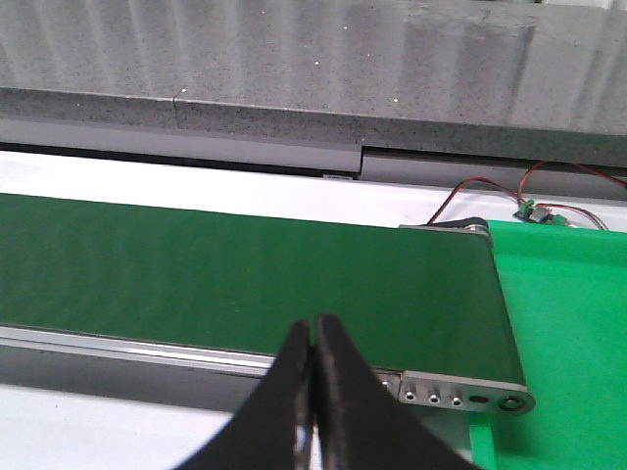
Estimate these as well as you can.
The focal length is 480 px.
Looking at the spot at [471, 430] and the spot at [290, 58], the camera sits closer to the spot at [471, 430].
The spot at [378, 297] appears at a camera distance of 34.8cm.
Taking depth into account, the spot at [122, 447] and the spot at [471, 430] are 23.2cm apart.
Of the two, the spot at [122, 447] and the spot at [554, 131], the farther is the spot at [554, 131].
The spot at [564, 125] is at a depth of 49.6cm.
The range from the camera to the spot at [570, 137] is 49.2cm.
